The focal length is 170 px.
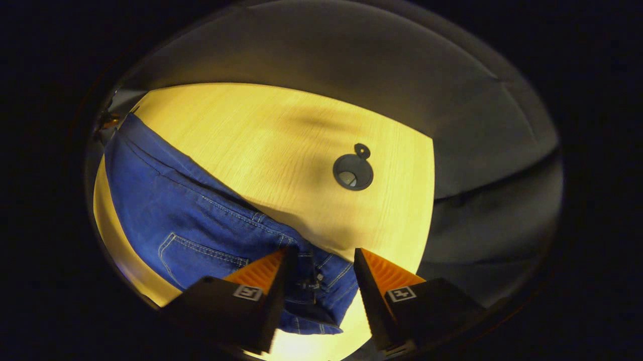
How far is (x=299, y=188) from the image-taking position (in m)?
0.228

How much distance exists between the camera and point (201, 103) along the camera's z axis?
0.252 meters

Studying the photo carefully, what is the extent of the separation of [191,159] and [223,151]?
0.219ft

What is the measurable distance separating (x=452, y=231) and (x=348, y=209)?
1.406 ft

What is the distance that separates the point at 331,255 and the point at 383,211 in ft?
0.379

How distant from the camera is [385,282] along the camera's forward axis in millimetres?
76

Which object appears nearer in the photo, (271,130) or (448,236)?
(271,130)

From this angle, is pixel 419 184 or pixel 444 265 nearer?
pixel 419 184

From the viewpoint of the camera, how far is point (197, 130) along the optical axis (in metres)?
0.238

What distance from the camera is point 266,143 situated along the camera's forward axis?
0.250 m

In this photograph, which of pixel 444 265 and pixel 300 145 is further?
pixel 444 265

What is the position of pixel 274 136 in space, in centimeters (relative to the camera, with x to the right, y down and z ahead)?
(-8.2, -9.4, 25.6)

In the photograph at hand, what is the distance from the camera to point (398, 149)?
0.943ft

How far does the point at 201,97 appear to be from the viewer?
0.256m

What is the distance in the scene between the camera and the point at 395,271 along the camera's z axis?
0.294 feet

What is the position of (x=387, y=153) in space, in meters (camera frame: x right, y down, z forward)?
(0.122, -0.065, 0.279)

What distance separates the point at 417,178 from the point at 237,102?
404 millimetres

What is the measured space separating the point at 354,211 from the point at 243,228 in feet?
0.495

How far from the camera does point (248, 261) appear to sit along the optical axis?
0.151m

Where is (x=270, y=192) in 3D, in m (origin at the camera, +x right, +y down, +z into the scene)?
(-0.074, 0.013, 0.219)

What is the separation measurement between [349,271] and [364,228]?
8.1cm
